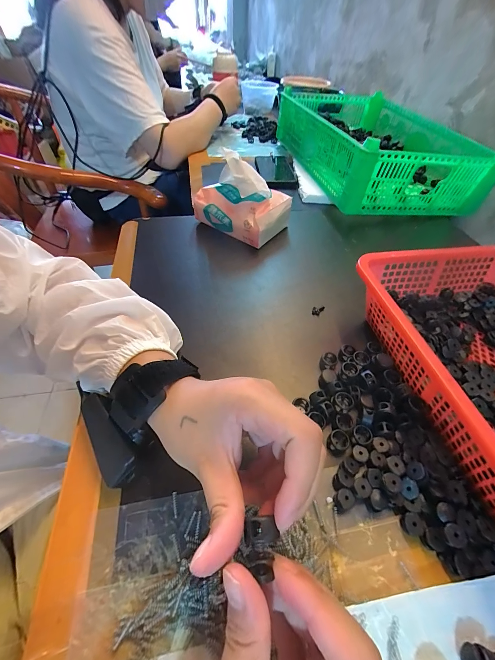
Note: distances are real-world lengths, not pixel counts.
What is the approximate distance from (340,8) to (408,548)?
1.542m

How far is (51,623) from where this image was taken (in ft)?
0.534

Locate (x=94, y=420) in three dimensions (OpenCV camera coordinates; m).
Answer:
(-0.119, 0.070, 0.211)

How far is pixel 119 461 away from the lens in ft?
0.638

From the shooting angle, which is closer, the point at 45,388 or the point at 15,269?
the point at 15,269

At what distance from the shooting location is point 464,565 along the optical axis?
18.3 centimetres

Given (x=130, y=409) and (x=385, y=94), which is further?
(x=385, y=94)

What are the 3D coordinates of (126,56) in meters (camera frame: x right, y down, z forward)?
(-0.252, -0.573, 0.558)

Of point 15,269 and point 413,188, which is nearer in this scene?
point 15,269

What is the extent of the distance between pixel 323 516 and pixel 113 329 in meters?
0.220

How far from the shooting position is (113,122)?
2.053 feet

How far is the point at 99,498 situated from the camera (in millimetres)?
204

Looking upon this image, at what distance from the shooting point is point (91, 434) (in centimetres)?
20.6

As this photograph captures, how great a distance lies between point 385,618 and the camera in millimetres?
168

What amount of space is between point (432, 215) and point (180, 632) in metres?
0.660

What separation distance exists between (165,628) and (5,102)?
2.048 meters

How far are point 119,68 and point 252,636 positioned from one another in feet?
2.854

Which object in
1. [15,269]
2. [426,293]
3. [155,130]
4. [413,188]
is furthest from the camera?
[155,130]

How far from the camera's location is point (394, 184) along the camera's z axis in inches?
18.16

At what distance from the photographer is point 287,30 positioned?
148.7 cm

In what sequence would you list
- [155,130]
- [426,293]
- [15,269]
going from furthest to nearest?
[155,130] → [426,293] → [15,269]

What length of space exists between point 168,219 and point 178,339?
0.937ft

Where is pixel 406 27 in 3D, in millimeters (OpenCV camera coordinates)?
(422, -804, 704)
